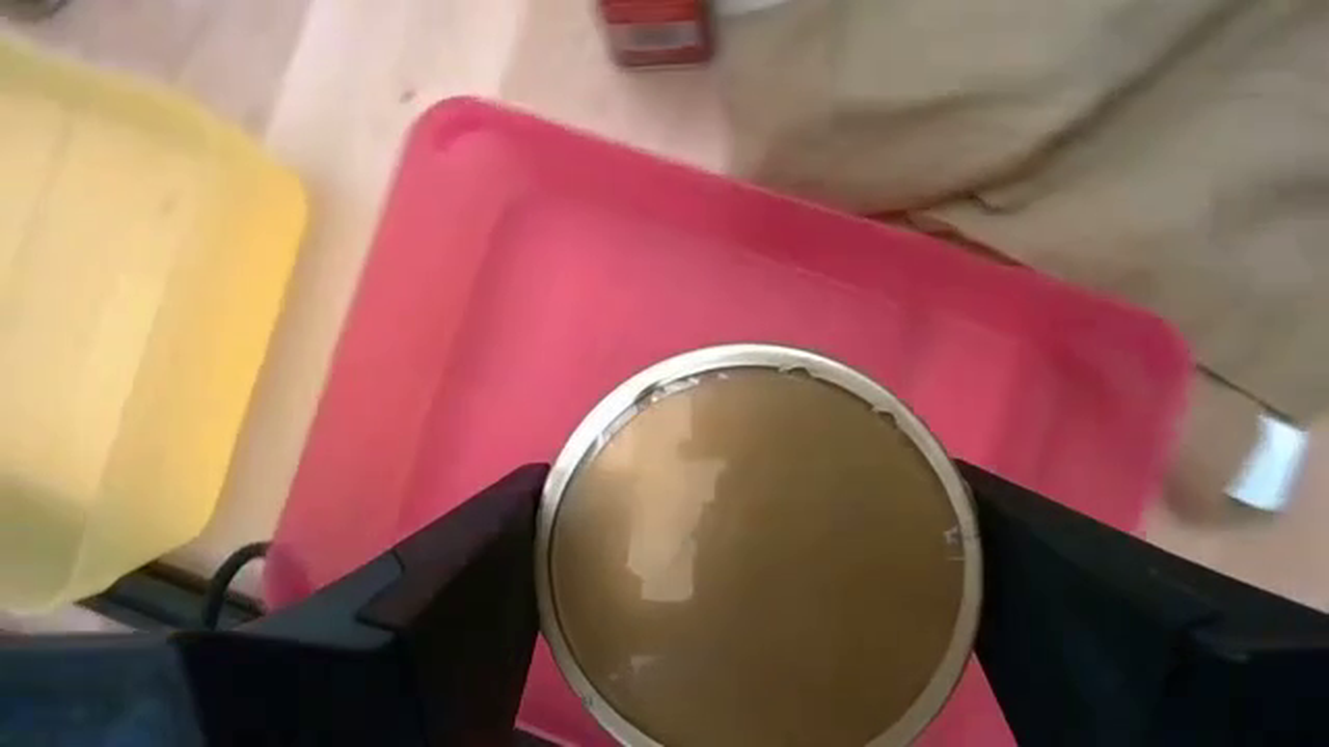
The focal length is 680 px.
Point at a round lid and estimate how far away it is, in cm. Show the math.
Position in the image: (758, 573)
Edge pixels: (540, 547), (976, 543)
Size in the image = √((976 − 540)² + (547 − 543)²) = 436 px
Real size ≈ 5.6 cm
Depth = focal length × real size / size in the image = 680 × 5.6 / 436 = 8.7 cm
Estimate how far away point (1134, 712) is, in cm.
6.2
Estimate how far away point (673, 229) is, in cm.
27.6
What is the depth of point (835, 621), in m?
0.08
